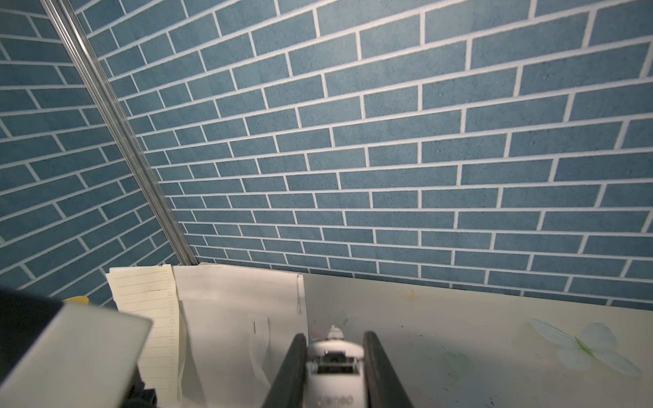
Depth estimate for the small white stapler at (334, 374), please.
7.6 cm
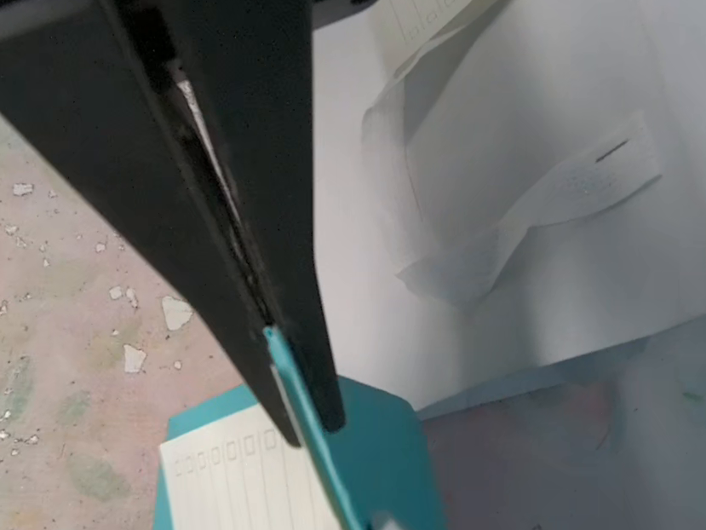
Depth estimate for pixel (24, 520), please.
28.5 cm
